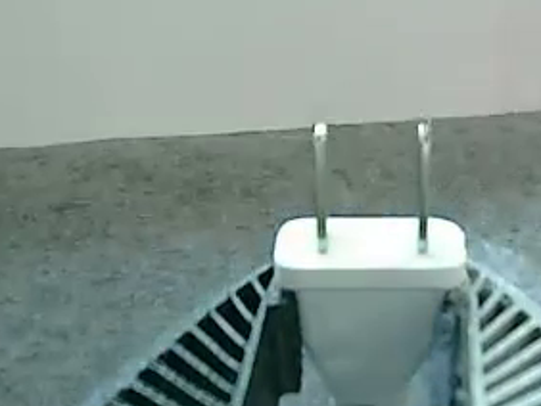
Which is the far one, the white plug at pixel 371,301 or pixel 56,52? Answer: pixel 56,52
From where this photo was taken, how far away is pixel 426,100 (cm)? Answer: approximately 51.5 centimeters
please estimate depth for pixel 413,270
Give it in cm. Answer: approximately 11.8 centimeters
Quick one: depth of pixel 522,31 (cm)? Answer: approximately 51.4 centimeters
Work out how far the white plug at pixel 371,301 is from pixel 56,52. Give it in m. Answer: approximately 0.330 meters
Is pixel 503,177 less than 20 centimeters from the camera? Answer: no
